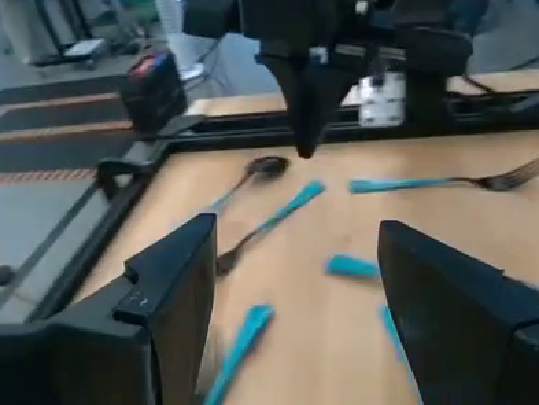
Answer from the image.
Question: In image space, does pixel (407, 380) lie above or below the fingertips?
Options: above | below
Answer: below

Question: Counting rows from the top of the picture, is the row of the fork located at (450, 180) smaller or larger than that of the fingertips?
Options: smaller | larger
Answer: smaller

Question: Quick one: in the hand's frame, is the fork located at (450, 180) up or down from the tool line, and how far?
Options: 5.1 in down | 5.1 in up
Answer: 5.1 in down

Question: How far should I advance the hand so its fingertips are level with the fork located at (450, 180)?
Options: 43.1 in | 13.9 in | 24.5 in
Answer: 13.9 in

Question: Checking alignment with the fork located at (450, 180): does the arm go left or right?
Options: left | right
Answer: right

